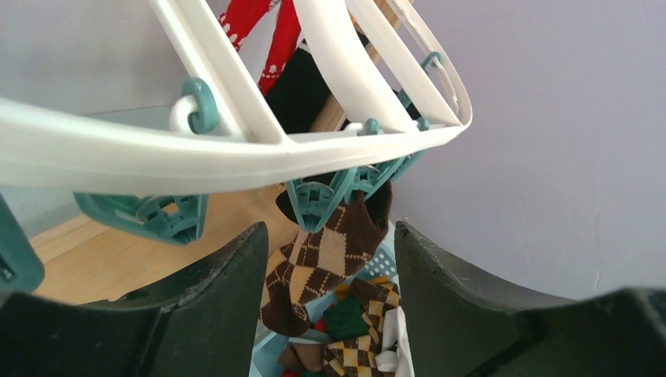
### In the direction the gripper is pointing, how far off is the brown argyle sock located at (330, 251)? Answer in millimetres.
approx. 36 millimetres

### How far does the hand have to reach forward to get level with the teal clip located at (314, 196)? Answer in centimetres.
approx. 1.9 centimetres

